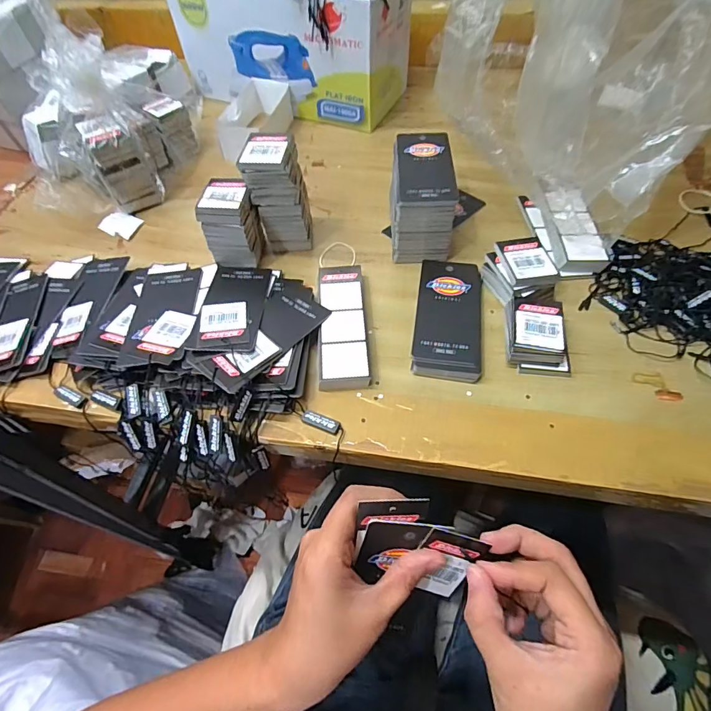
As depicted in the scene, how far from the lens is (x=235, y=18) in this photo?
19.61 inches

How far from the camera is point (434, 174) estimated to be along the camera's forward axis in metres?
0.379

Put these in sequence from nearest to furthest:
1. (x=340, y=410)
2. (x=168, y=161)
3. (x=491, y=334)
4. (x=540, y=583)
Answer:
(x=540, y=583) → (x=340, y=410) → (x=491, y=334) → (x=168, y=161)

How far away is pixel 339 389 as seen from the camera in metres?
0.326

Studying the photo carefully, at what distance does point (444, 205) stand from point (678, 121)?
168 millimetres

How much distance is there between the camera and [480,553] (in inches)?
9.62

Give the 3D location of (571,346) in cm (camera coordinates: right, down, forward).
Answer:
(17.2, -0.7, 34.1)

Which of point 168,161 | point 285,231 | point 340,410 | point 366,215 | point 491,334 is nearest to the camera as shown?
point 340,410

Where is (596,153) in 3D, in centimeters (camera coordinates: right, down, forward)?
(24.3, -20.4, 43.2)

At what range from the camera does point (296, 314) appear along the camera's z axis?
0.348 meters

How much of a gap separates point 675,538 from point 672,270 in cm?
66.5

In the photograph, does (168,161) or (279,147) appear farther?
(168,161)

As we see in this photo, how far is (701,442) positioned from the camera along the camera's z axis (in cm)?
29.3

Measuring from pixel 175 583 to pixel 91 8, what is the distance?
1.128 metres

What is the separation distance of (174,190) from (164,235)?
7.4 centimetres

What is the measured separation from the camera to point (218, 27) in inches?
20.28

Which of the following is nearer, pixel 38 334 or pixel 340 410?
pixel 340 410

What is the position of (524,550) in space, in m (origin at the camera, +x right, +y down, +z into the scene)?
(0.096, 0.110, 0.242)

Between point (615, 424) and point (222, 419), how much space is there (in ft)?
0.918

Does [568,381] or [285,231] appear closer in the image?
[568,381]

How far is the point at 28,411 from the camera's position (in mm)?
344

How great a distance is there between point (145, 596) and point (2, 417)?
0.721 metres

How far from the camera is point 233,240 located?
14.67 inches
